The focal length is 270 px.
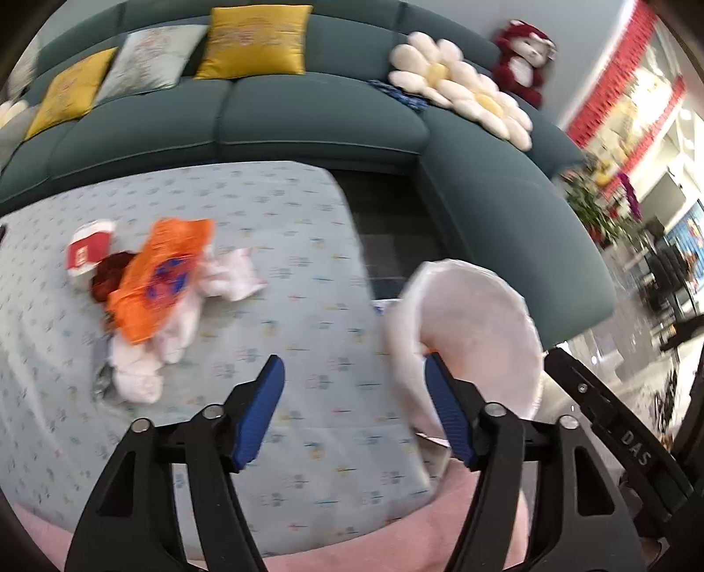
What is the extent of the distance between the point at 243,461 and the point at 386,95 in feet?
3.73

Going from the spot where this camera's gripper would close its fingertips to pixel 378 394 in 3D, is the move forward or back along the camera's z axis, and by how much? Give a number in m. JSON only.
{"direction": "forward", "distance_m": 0.140}

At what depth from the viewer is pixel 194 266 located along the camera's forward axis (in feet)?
0.79

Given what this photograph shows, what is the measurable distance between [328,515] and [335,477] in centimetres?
4.3

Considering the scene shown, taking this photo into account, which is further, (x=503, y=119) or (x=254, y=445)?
(x=503, y=119)

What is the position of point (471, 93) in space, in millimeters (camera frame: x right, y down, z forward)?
(582, -943, 992)

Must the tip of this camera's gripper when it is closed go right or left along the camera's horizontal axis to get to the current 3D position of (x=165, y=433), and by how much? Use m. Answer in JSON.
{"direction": "left", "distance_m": 0.062}

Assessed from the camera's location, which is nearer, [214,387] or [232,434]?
[232,434]

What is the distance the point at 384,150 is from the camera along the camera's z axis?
82.1cm

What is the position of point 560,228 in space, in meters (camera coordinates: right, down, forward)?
(0.668, -0.186, 0.672)

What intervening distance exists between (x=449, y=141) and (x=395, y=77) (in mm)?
520

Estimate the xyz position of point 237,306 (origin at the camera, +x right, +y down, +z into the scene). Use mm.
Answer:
(-129, 23, 285)

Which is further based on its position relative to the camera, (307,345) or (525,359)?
(525,359)

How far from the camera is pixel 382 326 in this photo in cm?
31.6

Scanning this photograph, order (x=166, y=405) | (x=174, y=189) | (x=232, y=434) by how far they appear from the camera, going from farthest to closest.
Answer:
(x=174, y=189) → (x=166, y=405) → (x=232, y=434)

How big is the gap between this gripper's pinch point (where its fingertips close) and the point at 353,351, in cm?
16.6

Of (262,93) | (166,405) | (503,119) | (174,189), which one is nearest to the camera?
(166,405)

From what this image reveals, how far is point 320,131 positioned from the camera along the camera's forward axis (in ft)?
2.36

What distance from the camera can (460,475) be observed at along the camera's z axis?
24.0cm

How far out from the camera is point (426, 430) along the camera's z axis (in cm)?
26.4

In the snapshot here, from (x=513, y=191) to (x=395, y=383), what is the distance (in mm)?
717

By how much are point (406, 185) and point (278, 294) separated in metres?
1.10

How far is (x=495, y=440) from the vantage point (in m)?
0.06

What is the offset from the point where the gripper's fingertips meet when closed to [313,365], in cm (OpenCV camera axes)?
(-4.1, 4.9, 14.2)

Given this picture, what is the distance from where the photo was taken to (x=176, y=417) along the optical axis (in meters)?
0.20

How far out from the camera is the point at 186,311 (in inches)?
9.67

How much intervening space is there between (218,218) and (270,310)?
0.16 m
